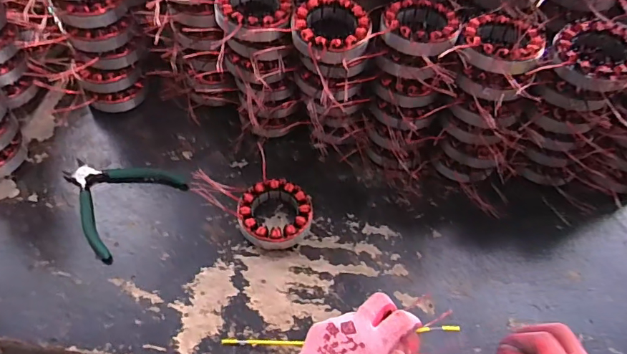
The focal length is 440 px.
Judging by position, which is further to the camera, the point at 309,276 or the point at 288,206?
the point at 288,206

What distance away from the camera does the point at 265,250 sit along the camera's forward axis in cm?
51.0

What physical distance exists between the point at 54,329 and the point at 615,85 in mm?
613

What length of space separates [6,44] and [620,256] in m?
0.81

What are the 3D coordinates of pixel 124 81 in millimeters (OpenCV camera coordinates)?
(-258, -130, 595)

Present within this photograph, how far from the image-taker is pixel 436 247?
52.9 cm

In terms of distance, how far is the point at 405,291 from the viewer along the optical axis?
492 millimetres

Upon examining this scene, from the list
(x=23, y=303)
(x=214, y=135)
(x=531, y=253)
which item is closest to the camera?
(x=23, y=303)

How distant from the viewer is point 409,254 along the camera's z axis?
1.704ft

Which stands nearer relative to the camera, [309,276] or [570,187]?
[309,276]

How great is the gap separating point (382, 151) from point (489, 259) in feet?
0.61

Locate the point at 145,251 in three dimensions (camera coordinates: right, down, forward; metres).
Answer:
(-0.194, 0.085, 0.501)

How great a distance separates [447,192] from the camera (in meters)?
0.57

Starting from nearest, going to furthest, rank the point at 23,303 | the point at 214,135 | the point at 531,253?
the point at 23,303
the point at 531,253
the point at 214,135

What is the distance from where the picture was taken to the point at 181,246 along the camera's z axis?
50.8 cm

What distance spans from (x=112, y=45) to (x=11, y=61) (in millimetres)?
150

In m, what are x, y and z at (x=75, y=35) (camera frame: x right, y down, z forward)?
(-0.294, -0.174, 0.539)

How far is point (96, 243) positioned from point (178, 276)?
106mm

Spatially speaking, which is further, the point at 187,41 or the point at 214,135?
the point at 214,135

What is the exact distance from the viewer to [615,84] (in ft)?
1.44

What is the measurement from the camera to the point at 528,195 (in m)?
0.56

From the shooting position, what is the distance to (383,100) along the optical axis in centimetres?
53.4

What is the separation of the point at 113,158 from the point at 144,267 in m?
0.17
